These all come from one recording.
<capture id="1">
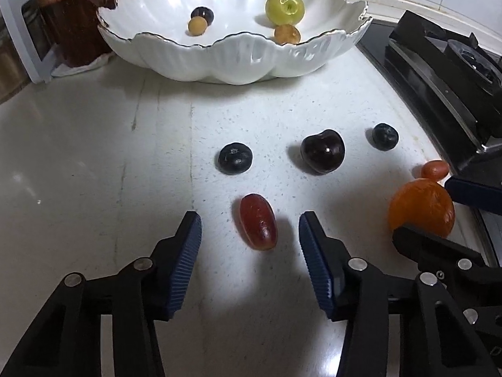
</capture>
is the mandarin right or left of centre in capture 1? Right
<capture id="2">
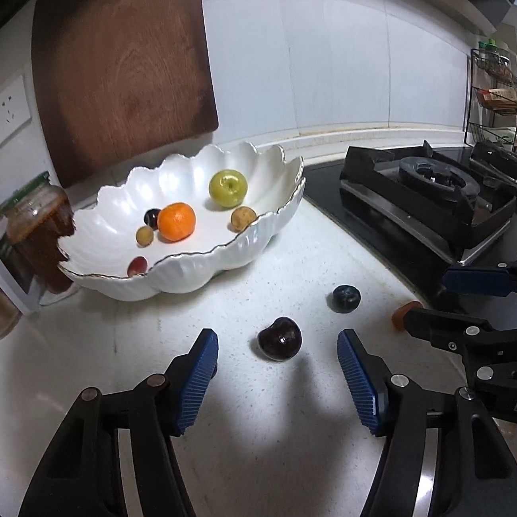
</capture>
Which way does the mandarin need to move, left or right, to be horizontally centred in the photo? Right
